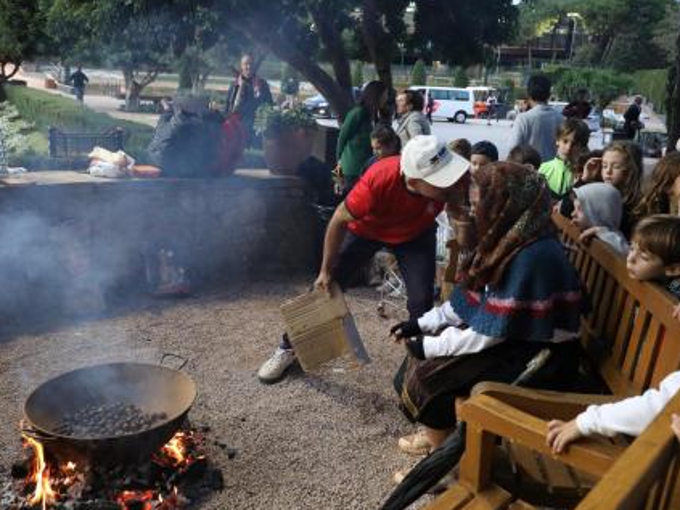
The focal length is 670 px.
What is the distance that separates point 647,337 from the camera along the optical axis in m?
2.52

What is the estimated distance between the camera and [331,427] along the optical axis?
381cm

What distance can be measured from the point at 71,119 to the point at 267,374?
52.2 feet

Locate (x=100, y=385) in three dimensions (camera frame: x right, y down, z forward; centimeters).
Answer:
(-122, 66, 345)

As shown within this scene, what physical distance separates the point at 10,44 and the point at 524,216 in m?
28.5

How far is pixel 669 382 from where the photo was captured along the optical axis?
1.82 m

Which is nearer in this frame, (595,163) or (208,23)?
(595,163)

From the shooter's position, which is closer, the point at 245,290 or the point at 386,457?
the point at 386,457

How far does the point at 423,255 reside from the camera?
4153 mm

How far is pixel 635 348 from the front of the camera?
2.64 meters

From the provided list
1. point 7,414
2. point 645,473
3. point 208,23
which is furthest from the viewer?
point 208,23

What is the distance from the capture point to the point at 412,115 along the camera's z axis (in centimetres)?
621

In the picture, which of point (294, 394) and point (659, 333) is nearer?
point (659, 333)

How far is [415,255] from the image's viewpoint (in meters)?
4.14

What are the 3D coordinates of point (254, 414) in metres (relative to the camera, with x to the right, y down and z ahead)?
(-0.49, 0.92, 3.92)

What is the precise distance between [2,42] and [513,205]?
29.0 m

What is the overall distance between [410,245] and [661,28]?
237 ft

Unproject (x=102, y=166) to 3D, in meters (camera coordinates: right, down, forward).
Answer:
(-2.03, -0.76, 5.69)

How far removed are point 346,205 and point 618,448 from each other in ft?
7.38

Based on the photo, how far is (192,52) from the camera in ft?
114

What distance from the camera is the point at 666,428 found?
147 centimetres

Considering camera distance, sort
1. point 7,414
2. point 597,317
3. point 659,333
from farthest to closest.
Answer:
point 7,414
point 597,317
point 659,333

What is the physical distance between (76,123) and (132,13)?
11.4 metres
